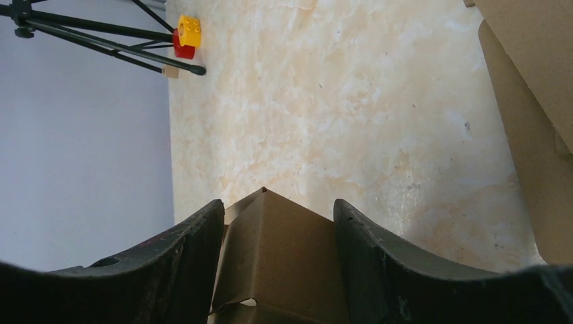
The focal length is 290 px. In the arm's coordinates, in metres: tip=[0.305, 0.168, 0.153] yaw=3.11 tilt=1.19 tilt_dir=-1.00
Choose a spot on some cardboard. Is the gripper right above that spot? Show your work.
Cardboard: pixel (544, 169)
Going straight down, the gripper lands at: (278, 204)
Offset right in the image ≈ 0.075 m
Offset up in the image ≈ 0.018 m
Image right, in the arm's axes = (cos(yaw), sin(yaw)) = (cos(3.11), sin(3.11)) = (-1.000, 0.032)
Image up, in the arm's axes = (-sin(yaw), cos(yaw)) = (-0.032, -1.000)
Move = offset right * image right + offset up * image up = 0.075 * (-1.000, 0.032) + 0.018 * (-0.032, -1.000) = (-0.076, -0.016) m
Target = tip + move = (0.305, 0.168) + (-0.076, -0.016) = (0.229, 0.152) m
Distance to move = sqrt((-0.076)^2 + (-0.016)^2) = 0.078 m
Lined up (within 0.02 m)? 0.078 >= 0.02, so no
